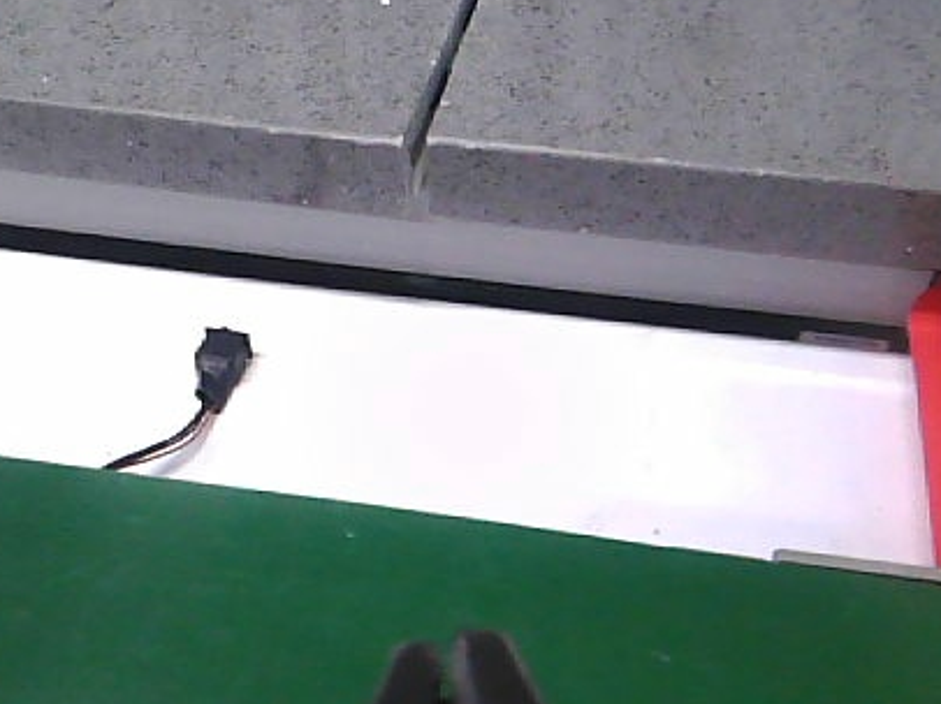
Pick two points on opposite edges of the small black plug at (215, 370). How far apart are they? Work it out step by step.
Actual size ~ 3.5 cm
Opposite edges: (202, 398), (235, 332)
Size in pixels = sqrt((235 - 202)**2 + (398 - 332)**2) = 74 px
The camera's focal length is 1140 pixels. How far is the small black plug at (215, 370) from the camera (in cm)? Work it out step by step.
Distance = focal length * actual size / size in pixels = 1140 * 3.5 / 74 = 53.9 cm
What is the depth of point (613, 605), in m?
0.348
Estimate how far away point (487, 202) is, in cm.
48.4
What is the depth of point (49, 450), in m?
0.487
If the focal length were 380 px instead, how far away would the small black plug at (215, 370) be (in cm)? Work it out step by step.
Distance = focal length * actual size / size in pixels = 380 * 3.5 / 74 = 18.0 cm
